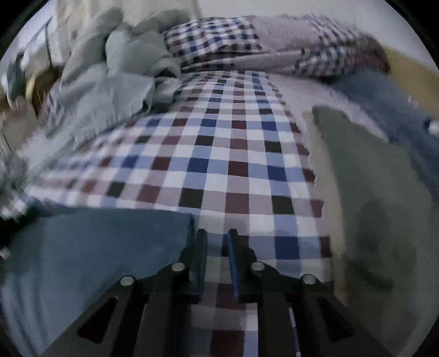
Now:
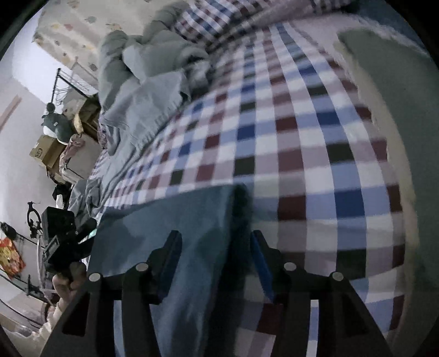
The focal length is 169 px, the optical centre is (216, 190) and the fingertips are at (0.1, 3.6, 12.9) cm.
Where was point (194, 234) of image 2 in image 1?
[139, 256]
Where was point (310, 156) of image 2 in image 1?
[256, 203]
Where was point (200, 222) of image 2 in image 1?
[149, 245]
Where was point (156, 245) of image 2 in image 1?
[94, 256]
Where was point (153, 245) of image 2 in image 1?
[90, 256]
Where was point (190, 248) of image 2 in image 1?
[138, 268]
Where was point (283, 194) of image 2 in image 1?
[227, 232]
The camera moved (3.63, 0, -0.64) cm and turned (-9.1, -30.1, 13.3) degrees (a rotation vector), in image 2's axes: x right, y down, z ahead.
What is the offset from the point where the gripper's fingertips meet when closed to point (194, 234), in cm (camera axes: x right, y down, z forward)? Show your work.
In image 1: (139, 256)
Lens distortion: too large to triangulate
Depth ≈ 14.6 cm
Right of the camera = (x − centre x) × depth / focal length = (194 − 216) × 14.6 / 169 = -1.9 cm
Down from the camera = (y − centre y) × depth / focal length = (234 − 190) × 14.6 / 169 = 3.8 cm
Offset = (right, down, depth) − fingertips = (-1.9, 3.8, 14.6) − (0.1, 3.6, 12.9) = (-2.0, 0.2, 1.7) cm
Between the fingers? no
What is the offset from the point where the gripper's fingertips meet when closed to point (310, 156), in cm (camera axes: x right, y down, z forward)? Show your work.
In image 1: (256, 203)
Lens distortion: too large to triangulate
Depth ≈ 13.6 cm
Right of the camera ≈ 8.6 cm
Down from the camera ≈ -3.1 cm
Offset = (right, down, depth) − fingertips = (8.6, -3.1, 13.6) − (0.1, 3.6, 12.9) = (8.5, -6.7, 0.7) cm
Between the fingers? no
